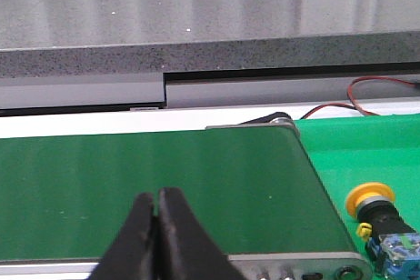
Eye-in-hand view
Input: I need to know whether the button located at (389, 232) is less than 0.1 m from the hand's fingertips.
Options: No | Yes
Output: No
Input: What distance along the pointing axis separates the jaws from the bright green tray located at (392, 150)?
Options: 0.185 m | 0.322 m
Output: 0.322 m
Input: how far from the green conveyor belt located at (83, 187) are the gripper tips right now
Options: 0.225 m | 0.483 m
Output: 0.225 m
Input: How far left/right must the TCP travel to sit in line with the bright green tray located at (392, 150)?
Options: 0.241 m to the left | 0.241 m to the right
Output: 0.241 m to the right
